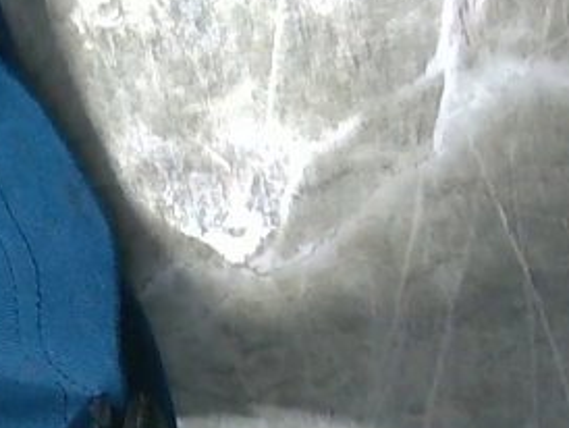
how far is the point at (387, 354) from the point at (324, 250) in real life
Measure in inches.

0.8 inches

how far is the point at (354, 202) from the point at (11, 348) in real life
Measure in inches.

3.3 inches

how far is the point at (324, 82) from the point at (52, 358) in real life
Measure in inches.

3.2 inches

